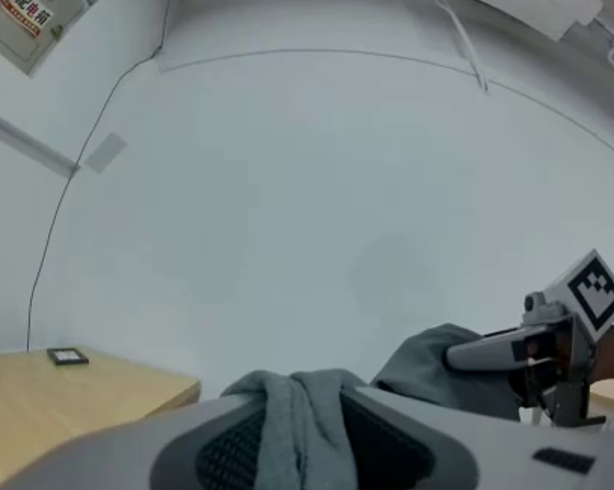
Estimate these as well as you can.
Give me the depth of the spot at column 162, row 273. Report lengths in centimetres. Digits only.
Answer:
70.0
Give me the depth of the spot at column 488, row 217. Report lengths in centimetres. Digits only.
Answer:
68.4
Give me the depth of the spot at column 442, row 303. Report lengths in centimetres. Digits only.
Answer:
63.1
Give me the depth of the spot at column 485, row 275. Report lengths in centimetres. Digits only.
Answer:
64.2
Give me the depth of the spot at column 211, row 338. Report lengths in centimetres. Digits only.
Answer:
64.4
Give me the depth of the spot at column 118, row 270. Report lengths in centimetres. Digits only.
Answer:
70.6
